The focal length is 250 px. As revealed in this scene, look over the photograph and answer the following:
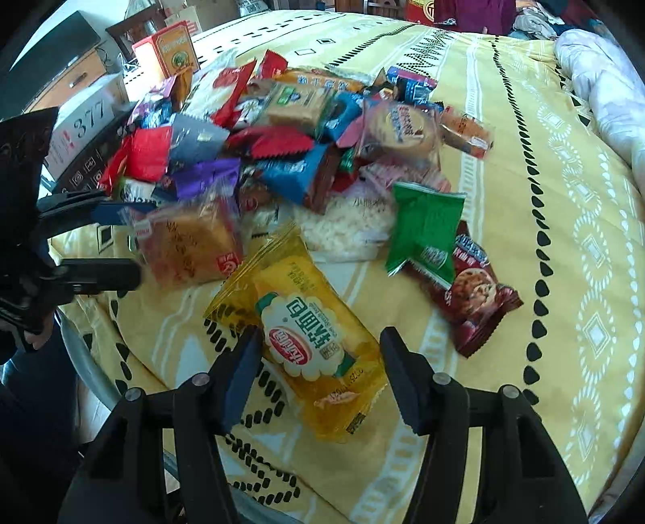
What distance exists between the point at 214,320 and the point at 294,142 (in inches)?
4.95

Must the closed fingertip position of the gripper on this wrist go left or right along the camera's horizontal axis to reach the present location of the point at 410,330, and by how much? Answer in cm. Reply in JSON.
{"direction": "right", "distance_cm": 5.5}

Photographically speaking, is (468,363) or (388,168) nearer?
(468,363)

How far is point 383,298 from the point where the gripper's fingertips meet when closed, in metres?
0.052

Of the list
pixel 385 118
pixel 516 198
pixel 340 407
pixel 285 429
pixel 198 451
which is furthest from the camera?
pixel 516 198

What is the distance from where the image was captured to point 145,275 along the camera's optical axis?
164mm

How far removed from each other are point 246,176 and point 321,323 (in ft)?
0.380

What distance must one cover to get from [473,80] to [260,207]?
479mm

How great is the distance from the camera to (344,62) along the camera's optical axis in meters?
0.332

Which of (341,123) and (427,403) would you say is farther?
(341,123)

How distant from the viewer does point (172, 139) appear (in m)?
0.144

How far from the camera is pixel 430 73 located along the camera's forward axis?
1.019 ft

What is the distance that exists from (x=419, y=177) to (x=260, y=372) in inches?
6.46

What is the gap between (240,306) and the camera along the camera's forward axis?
12.3 centimetres

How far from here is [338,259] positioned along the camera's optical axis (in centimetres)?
16.9

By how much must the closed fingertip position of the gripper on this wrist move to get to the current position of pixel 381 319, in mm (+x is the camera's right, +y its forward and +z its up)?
(37, 23, 4)

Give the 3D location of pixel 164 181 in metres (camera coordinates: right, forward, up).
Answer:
(-0.130, 0.165, 0.071)

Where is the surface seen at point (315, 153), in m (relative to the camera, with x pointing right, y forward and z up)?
(-0.004, 0.153, 0.076)

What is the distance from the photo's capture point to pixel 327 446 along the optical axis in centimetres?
11.8

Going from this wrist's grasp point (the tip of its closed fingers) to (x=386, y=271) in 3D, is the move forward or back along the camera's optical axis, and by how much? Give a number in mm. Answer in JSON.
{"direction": "forward", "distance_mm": 37}

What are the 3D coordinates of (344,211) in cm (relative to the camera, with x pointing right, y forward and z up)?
(1.6, 17.1, 4.0)

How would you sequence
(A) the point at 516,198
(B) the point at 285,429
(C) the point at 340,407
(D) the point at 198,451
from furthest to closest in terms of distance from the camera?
(A) the point at 516,198 > (B) the point at 285,429 > (C) the point at 340,407 > (D) the point at 198,451

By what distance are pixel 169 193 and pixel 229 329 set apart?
0.396 ft

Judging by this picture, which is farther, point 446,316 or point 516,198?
point 516,198

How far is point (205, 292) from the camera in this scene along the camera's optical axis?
158mm

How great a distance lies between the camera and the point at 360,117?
0.164 m

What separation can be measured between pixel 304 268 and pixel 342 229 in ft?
0.196
